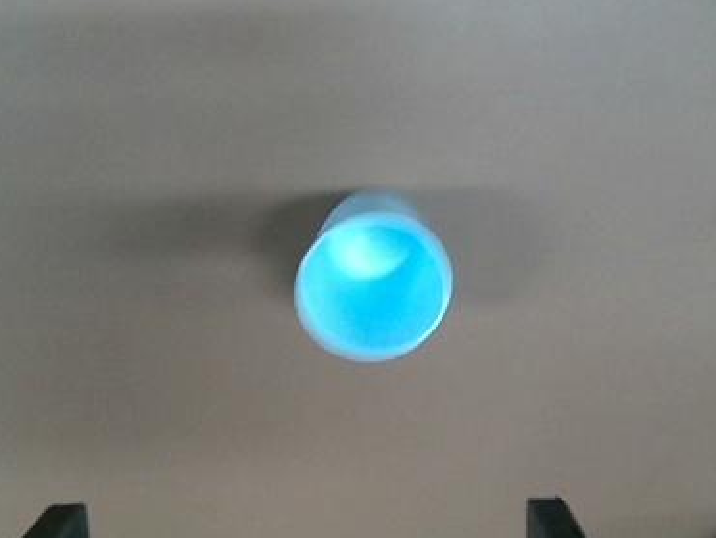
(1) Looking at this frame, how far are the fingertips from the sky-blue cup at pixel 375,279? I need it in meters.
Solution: 0.289 metres
